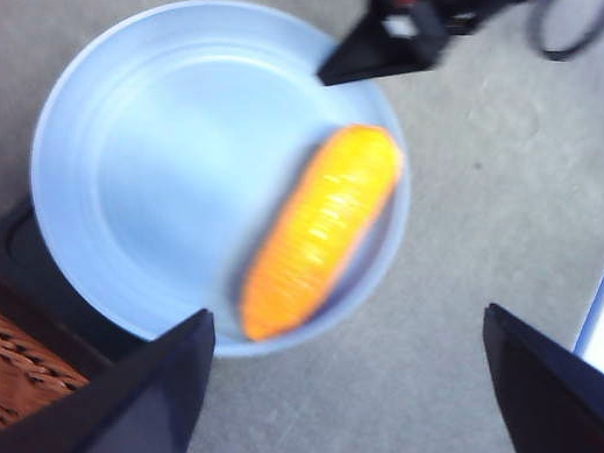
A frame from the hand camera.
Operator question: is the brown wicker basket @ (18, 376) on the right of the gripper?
Nope.
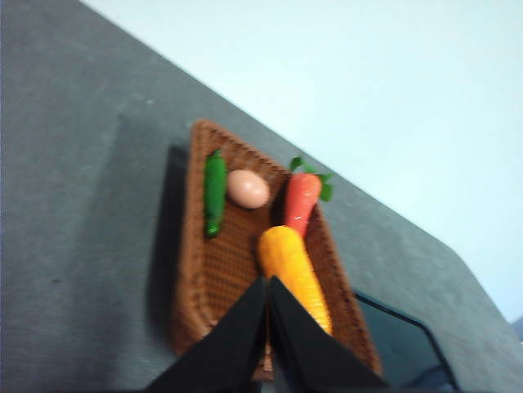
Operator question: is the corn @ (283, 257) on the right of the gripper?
Yep.
